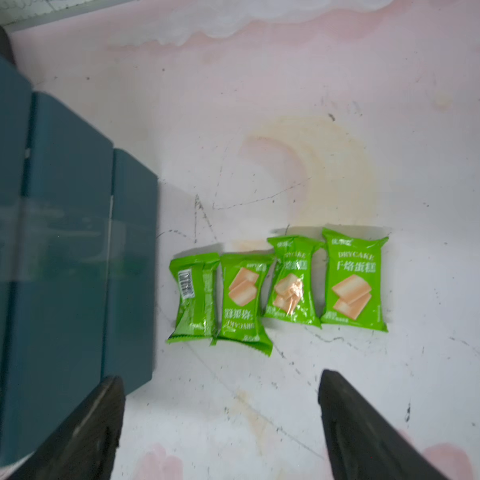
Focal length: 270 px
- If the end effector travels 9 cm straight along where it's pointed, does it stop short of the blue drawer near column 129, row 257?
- Yes
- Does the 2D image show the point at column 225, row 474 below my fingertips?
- Yes
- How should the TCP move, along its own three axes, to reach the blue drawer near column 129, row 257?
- Left by 8.3 cm, then down by 3.8 cm, then forward by 14.7 cm
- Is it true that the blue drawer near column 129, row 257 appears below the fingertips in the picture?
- No
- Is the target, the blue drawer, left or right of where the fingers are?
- Left
